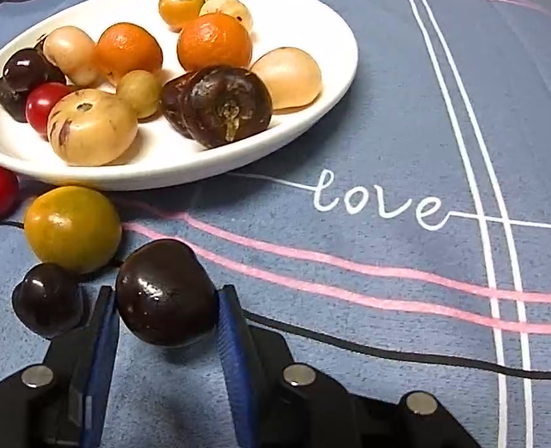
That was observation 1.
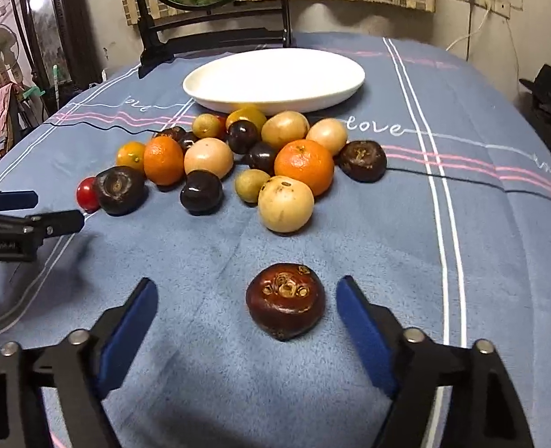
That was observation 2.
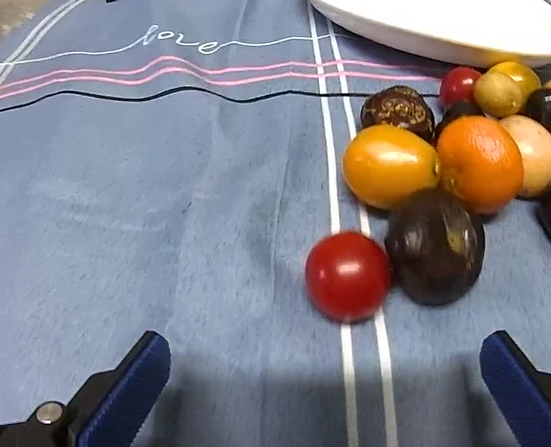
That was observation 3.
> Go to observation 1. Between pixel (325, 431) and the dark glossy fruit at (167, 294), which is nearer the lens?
pixel (325, 431)
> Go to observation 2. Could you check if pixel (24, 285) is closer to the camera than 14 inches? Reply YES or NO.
YES
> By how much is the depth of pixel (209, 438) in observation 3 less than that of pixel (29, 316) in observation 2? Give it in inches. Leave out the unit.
1.1
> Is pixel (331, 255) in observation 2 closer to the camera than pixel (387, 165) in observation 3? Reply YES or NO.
NO
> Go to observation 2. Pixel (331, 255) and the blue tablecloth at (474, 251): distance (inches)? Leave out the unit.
4.3
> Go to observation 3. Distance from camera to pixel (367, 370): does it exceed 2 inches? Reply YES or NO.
YES
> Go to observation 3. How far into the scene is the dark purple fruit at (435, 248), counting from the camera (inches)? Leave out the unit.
5.0
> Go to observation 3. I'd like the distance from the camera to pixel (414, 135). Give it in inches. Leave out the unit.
6.0
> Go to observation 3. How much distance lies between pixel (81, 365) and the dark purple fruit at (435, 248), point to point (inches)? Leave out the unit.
5.7
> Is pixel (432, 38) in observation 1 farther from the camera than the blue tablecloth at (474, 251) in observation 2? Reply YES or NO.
YES
